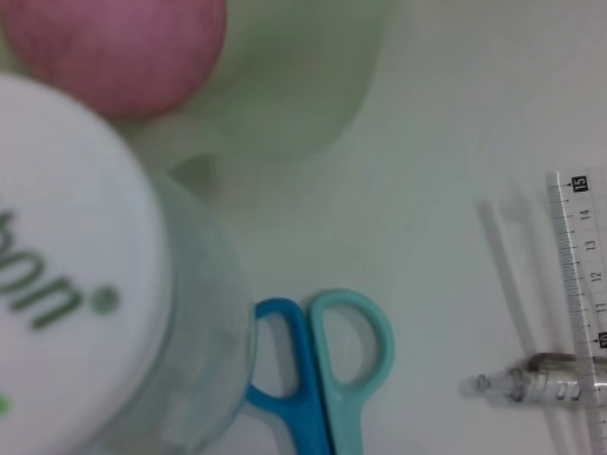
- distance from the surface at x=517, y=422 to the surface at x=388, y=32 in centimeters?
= 14.1
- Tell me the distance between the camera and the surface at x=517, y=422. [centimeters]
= 23.7
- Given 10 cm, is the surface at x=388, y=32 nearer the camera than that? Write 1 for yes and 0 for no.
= 0
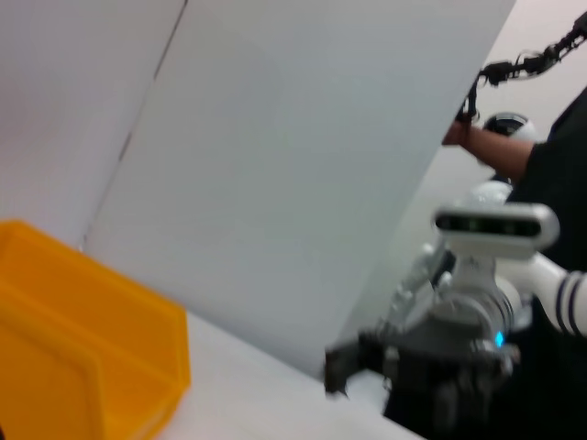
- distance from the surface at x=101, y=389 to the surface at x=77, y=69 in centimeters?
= 37.5
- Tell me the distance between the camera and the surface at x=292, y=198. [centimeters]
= 77.8
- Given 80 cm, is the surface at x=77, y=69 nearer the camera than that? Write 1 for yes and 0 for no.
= 1
